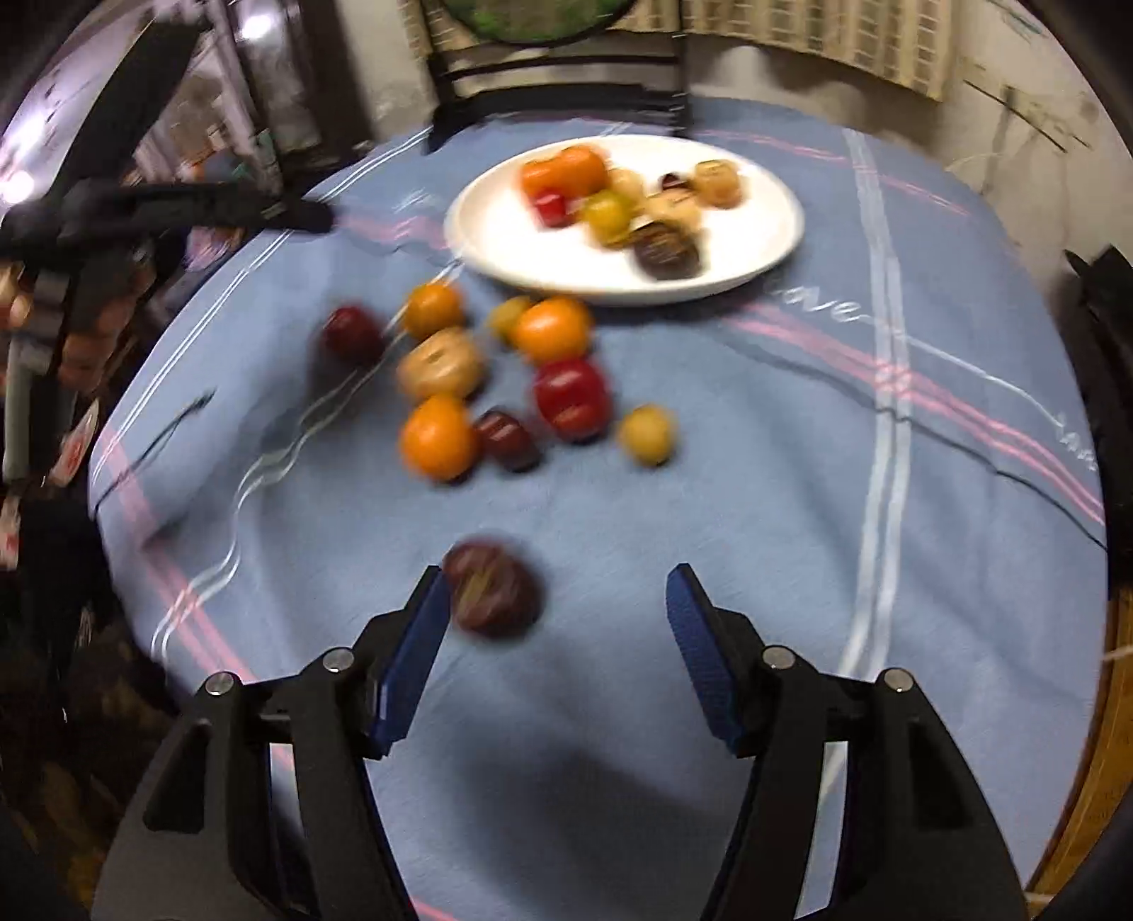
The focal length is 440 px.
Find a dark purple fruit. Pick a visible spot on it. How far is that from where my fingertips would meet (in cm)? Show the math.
Where the fingertips would meet: at (564, 582), depth ≈ 12.9 cm
Dark purple fruit: at (493, 589), depth ≈ 15.4 cm
Ahead = object depth − fingertip depth = 15.4 − 12.9 = 2.5 cm
Right of the fingertips ≈ -2.6 cm
Down from the fingertips ≈ 1.0 cm
Distance = √(ahead² + right² + down²) = √(2.5² + (-2.6)² + 1.0²) = 3.7 cm
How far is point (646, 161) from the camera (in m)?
0.32
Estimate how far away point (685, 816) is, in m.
0.12
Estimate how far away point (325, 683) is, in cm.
6.5
